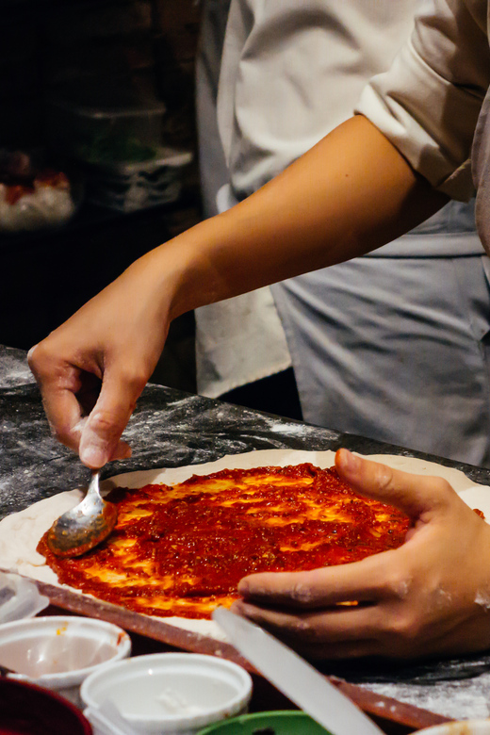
Query: Which is the more faraway one, the metal spoon or the white bowl at pixel 169,691?
Result: the metal spoon
Query: Let me know the length of the white bowl at pixel 169,691.
Result: ~3in
Query: The metal spoon less wide than 2in? Yes or no?
Result: yes
